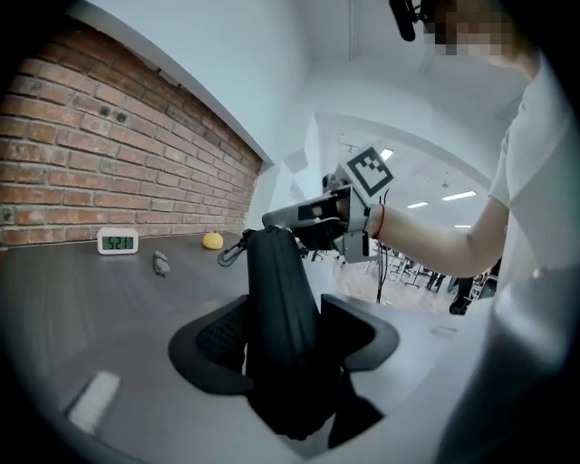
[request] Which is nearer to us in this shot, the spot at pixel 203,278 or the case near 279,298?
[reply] the case near 279,298
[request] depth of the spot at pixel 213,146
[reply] around 66.1cm
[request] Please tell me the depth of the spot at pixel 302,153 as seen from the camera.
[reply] around 118.3cm
